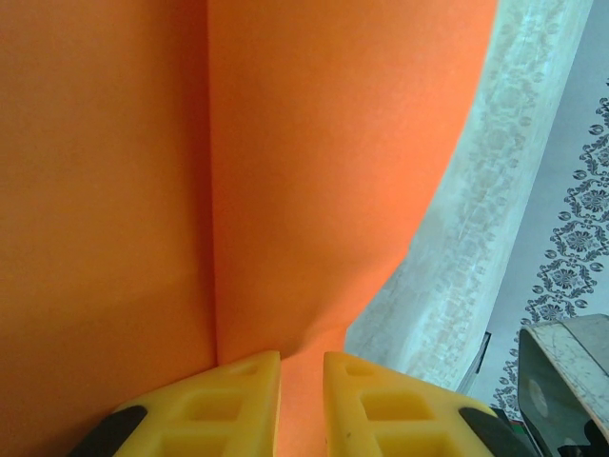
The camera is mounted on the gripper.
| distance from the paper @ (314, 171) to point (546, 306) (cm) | 63 |
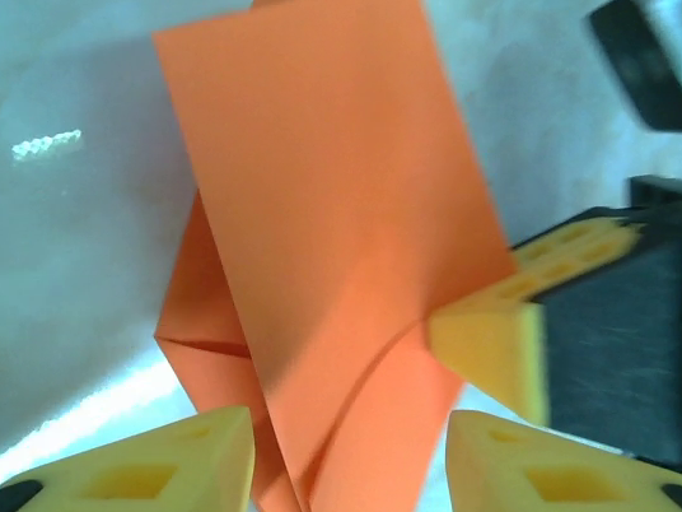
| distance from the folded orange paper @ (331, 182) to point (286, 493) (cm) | 8 |
